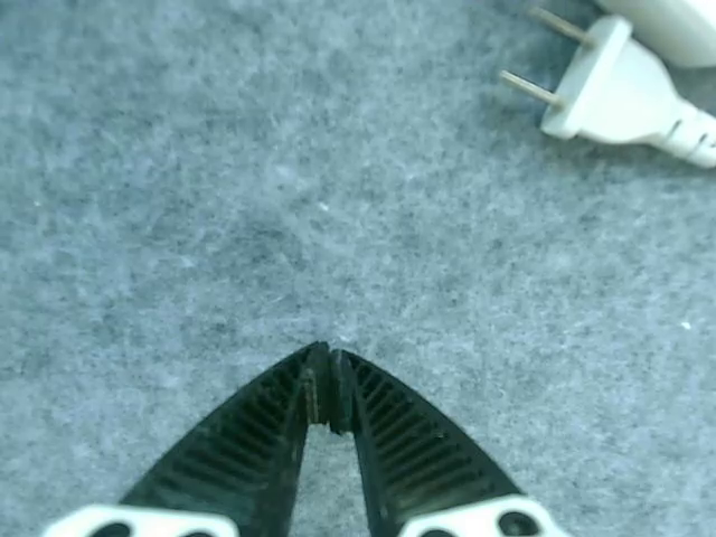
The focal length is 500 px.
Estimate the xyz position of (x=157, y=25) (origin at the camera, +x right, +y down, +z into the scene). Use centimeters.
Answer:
(-4.6, -5.2, 10.8)

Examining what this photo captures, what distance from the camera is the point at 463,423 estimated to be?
133mm

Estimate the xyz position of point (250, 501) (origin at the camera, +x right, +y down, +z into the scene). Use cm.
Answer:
(-1.8, 3.5, 7.7)

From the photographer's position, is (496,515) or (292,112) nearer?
(496,515)

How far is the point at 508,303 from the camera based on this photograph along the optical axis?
12.4 cm

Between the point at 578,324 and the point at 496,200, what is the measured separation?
0.126 feet

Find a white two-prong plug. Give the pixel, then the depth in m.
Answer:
[615,84], 0.099 m

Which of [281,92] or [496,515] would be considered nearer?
[496,515]

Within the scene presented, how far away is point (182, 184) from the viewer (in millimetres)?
117

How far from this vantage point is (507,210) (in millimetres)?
118

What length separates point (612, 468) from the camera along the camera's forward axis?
0.447ft

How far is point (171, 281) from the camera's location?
0.123 metres

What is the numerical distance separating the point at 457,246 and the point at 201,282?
0.205 feet

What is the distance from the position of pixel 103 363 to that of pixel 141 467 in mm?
32

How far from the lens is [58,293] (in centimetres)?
12.4

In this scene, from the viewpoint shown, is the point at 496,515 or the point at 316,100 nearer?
the point at 496,515

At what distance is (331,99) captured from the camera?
112 millimetres

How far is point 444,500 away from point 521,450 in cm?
6.5
